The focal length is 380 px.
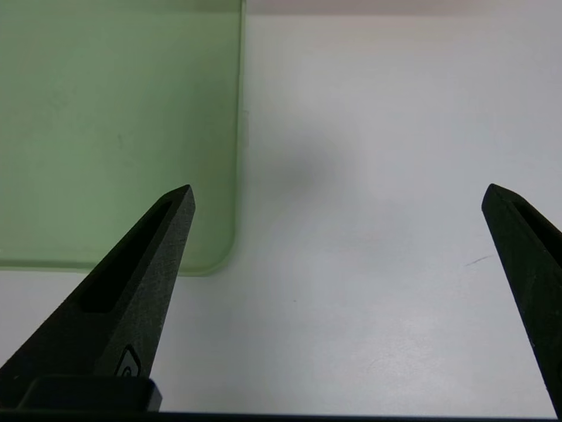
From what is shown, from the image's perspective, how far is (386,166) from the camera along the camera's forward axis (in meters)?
0.313

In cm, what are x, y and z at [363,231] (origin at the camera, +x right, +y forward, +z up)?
(6.9, 31.2, -1.7)

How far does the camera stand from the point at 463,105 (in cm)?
31.0

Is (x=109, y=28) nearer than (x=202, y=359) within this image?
No

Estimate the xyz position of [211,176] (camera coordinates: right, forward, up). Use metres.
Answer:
(-0.059, 0.326, 0.029)

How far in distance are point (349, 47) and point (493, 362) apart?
0.288 meters

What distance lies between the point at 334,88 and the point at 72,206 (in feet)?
0.808

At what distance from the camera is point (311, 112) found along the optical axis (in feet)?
1.058

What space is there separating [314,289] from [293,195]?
8.0 centimetres

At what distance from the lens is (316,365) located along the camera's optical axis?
309mm

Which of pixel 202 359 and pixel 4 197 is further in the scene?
pixel 4 197

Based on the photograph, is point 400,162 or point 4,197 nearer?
point 400,162

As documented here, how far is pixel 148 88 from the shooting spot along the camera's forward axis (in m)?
0.336

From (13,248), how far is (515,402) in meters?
0.439

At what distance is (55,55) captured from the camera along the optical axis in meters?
0.346

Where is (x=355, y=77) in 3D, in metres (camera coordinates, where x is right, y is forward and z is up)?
(0.063, 0.321, 0.114)

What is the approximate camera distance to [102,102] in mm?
339

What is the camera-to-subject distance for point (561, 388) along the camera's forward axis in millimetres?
73

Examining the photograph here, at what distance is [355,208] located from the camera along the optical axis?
0.314 m

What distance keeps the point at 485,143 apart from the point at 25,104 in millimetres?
398

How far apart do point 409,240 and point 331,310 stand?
0.087m
